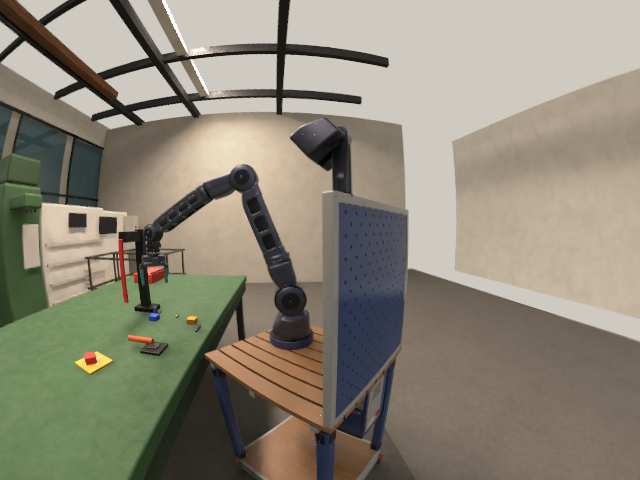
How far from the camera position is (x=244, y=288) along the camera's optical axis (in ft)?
7.605

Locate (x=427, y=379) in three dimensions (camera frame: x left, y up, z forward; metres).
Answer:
(-0.976, -1.266, 1.804)

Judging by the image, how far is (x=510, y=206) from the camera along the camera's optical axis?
186.94 inches

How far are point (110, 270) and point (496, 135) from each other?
10030mm

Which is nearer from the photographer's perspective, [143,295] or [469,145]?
[143,295]

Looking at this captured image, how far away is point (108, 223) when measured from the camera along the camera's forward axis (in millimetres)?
3820

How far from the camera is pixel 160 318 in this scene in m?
1.112

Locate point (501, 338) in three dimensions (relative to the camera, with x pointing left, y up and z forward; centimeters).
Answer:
(-229.8, -124.7, 229.7)

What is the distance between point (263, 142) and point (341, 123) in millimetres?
2070

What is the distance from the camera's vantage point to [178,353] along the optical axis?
79.5cm

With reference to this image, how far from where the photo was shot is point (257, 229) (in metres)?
0.973

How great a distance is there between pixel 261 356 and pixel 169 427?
18.45 inches

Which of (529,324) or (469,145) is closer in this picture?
(529,324)

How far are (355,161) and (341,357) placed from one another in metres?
5.939

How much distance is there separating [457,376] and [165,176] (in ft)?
22.454

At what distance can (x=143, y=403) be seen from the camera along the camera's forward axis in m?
0.462

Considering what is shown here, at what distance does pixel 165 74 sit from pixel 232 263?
444.8cm

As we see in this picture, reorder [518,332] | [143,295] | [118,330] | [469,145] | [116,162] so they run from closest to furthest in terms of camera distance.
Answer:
[118,330]
[143,295]
[518,332]
[116,162]
[469,145]

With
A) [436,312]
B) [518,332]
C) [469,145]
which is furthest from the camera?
[469,145]

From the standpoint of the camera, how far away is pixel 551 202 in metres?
3.496

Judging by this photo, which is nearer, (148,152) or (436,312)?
(436,312)

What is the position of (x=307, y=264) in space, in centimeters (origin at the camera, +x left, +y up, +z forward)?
(30.4, -59.5, 587.8)

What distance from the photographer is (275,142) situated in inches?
219.72
